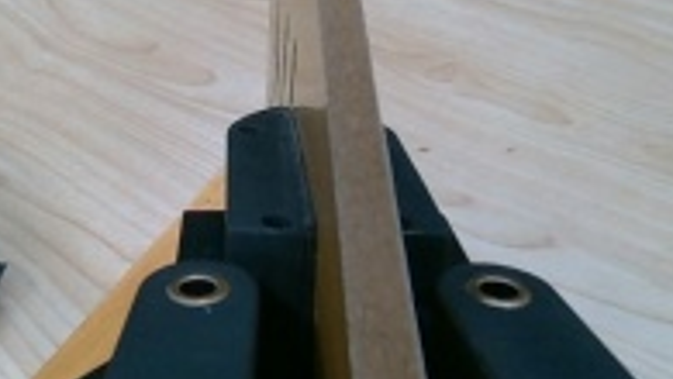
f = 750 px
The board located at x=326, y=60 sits 8.7 centimetres from the camera.
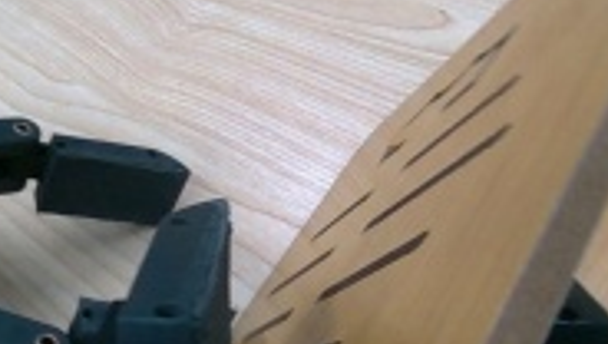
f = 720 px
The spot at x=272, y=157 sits 23.0 centimetres from the camera.
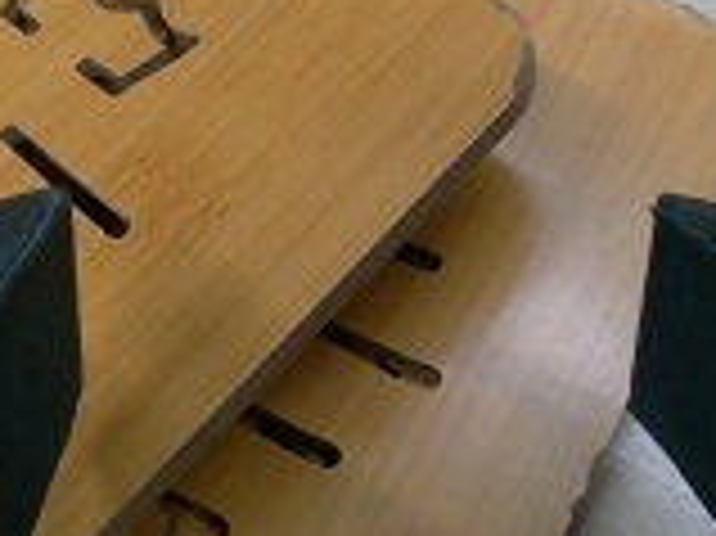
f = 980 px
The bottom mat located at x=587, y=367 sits 12.9 centimetres from the camera.
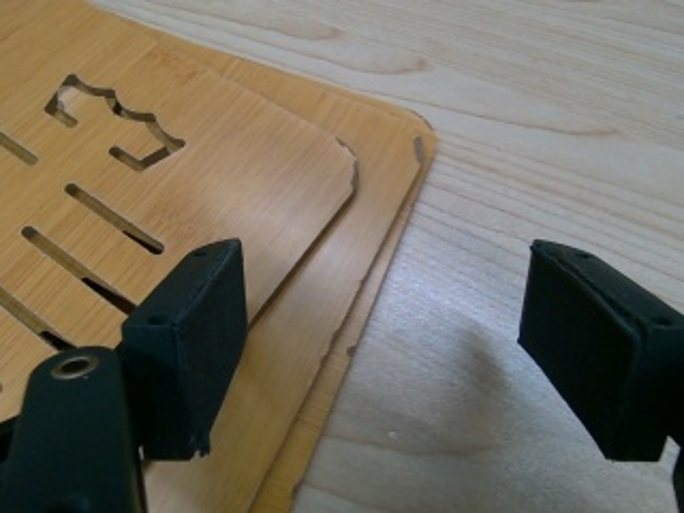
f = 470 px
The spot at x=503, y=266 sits 12.6 centimetres from the camera.
